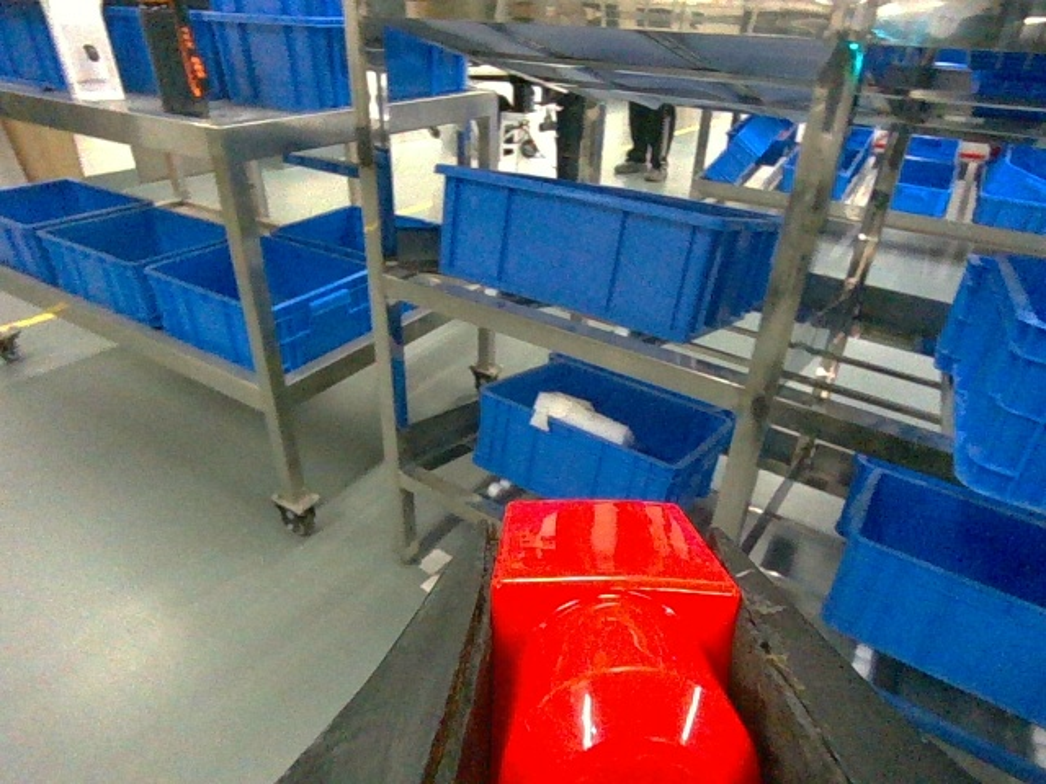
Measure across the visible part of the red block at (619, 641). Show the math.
Real size ~ 2.8 cm
Endpoints: (492, 641), (731, 641)
Size in the image = 731 - 492 = 239 px
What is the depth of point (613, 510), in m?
0.101
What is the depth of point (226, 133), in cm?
107.0
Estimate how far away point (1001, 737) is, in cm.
94.4
